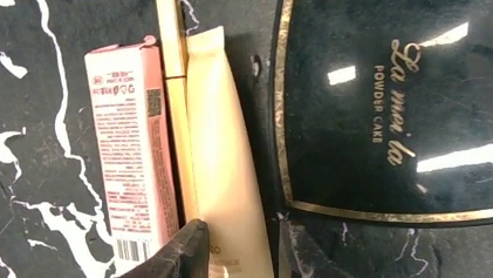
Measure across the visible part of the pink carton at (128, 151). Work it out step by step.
Physical size ~ 2.1 cm
Opposite edges: (99, 156), (168, 146)
Size in the image = sqrt((168 - 99)**2 + (156 - 146)**2) = 70 px
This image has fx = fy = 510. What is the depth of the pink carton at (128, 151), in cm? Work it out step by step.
Depth = focal length * physical size / size in the image = 510 * 2.1 / 70 = 15.3 cm
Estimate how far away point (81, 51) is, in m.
0.165
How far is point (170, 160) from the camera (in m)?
0.153
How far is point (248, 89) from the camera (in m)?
0.156
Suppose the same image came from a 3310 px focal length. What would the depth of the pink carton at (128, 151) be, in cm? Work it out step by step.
Depth = focal length * physical size / size in the image = 3310 * 2.1 / 70 = 99.3 cm
